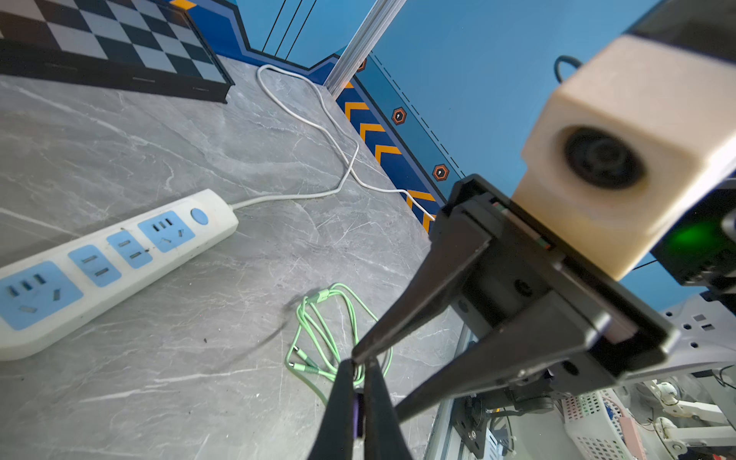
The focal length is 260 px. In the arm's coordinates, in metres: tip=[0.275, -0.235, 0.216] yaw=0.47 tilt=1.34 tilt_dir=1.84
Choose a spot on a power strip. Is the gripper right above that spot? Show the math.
Power strip: pixel (62, 286)
Going straight down, the gripper lands at: (194, 446)
Error right in the image ≈ -0.127 m
Error up in the image ≈ 0.069 m
Image right, in the arm's axes = (cos(yaw), sin(yaw)) = (cos(0.47), sin(0.47)) = (0.892, 0.453)
Image up, in the arm's axes = (-sin(yaw), cos(yaw)) = (-0.453, 0.892)
Move = error right × image right + error up × image up = -0.127 × (0.892, 0.453) + 0.069 × (-0.453, 0.892) = (-0.145, 0.004) m
New position = tip + move = (0.275, -0.235) + (-0.145, 0.004) = (0.130, -0.231) m
Distance to move = √((-0.145)² + 0.004²) = 0.145 m
Lined up (within 0.02 m)? 0.145 ≥ 0.02, so no
